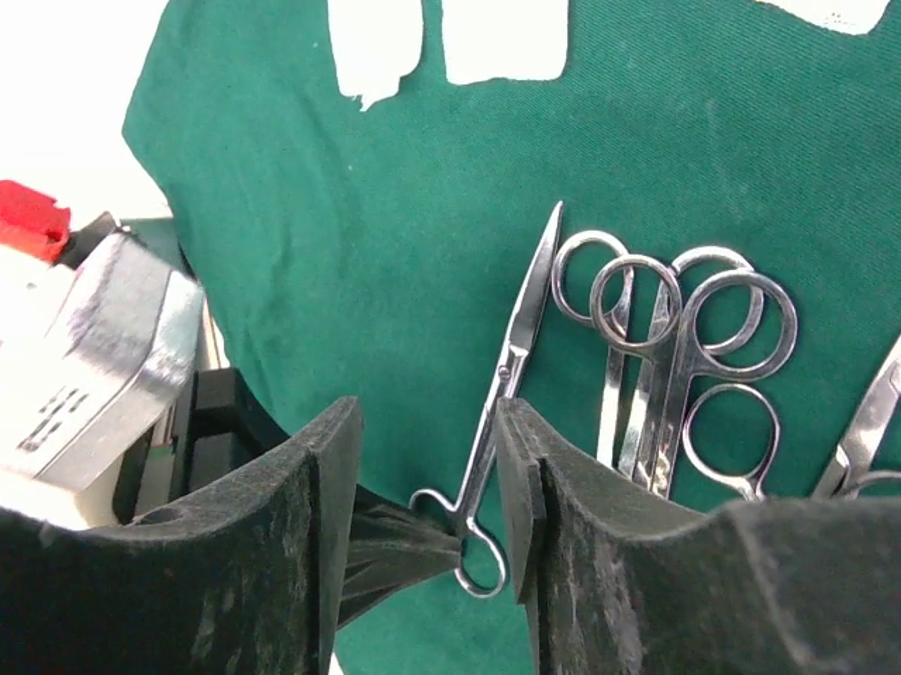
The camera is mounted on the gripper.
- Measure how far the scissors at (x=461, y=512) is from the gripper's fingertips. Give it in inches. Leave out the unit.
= 3.6
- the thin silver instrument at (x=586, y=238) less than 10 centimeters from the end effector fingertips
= Yes
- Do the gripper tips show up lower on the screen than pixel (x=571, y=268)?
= Yes
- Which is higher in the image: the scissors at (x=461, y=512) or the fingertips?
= The fingertips
